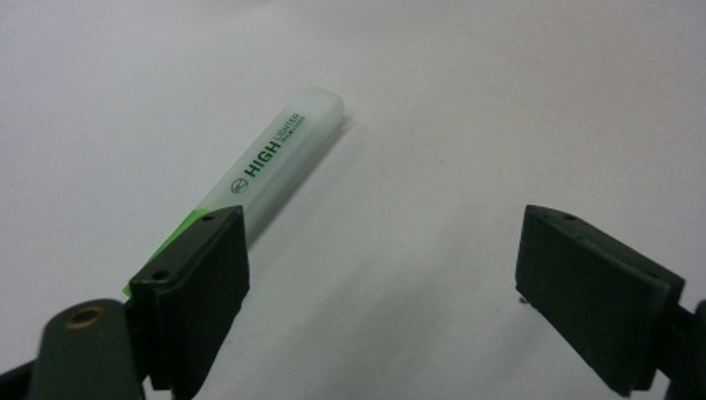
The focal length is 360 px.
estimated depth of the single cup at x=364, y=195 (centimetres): not in view
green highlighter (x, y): x=275, y=164
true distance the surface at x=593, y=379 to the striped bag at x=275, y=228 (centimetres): not visible
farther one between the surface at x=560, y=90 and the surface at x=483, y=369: surface at x=560, y=90
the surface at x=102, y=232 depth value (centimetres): 16.6
